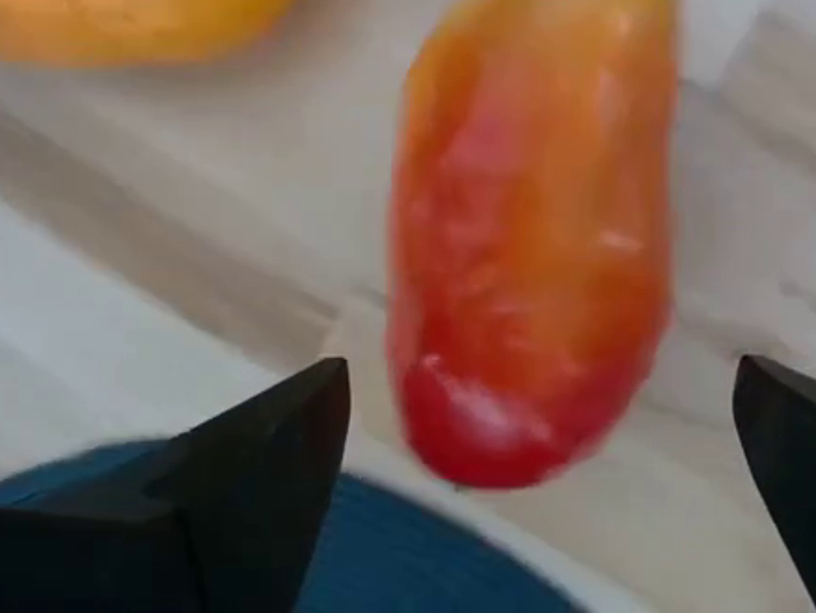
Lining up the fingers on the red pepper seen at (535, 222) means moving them 0.002 m to the left and 0.028 m up.
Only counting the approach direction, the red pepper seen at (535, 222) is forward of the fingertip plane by 0.010 m.
